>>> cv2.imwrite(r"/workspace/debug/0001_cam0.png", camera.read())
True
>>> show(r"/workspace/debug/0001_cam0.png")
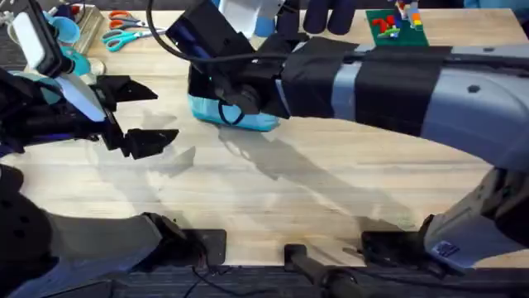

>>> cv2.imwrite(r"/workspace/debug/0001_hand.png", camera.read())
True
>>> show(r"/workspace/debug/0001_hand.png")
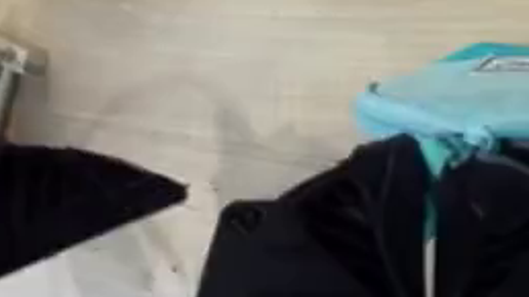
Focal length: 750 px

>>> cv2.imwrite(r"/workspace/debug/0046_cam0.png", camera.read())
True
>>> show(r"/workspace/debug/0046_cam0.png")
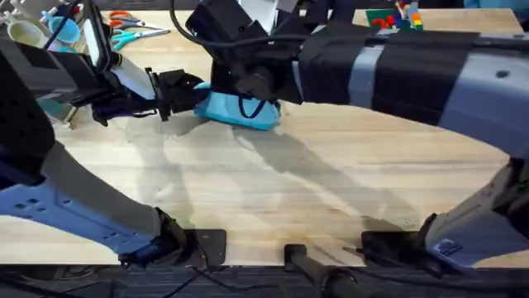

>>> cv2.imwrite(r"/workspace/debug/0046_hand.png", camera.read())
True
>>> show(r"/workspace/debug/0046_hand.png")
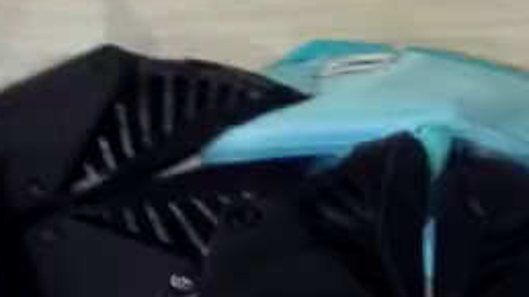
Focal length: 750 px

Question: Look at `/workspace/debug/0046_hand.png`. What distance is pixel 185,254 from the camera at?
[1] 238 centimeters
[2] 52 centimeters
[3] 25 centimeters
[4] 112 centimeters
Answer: [3] 25 centimeters

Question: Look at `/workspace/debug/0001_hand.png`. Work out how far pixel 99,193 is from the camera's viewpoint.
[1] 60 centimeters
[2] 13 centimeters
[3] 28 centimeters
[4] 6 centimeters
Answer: [3] 28 centimeters

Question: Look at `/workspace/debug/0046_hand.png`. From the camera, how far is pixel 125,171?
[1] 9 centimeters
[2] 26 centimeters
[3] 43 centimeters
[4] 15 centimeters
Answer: [2] 26 centimeters

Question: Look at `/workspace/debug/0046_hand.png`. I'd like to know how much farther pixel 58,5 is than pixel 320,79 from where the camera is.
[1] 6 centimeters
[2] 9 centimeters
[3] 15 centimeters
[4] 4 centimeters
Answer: [3] 15 centimeters

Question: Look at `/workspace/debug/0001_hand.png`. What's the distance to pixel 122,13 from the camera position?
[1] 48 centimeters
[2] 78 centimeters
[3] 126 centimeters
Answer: [1] 48 centimeters

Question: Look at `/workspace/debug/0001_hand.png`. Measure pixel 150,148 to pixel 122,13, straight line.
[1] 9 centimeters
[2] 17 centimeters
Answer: [1] 9 centimeters

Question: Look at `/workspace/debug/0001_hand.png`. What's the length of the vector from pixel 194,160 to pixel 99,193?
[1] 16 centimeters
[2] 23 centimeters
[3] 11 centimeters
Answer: [1] 16 centimeters

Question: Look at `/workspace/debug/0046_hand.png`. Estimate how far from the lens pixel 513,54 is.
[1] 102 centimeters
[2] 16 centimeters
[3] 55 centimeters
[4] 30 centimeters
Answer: [4] 30 centimeters

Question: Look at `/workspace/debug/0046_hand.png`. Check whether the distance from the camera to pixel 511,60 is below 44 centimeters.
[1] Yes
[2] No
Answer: [1] Yes

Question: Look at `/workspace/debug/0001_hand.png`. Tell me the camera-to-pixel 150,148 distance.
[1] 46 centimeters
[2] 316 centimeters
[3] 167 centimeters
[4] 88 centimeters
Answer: [1] 46 centimeters

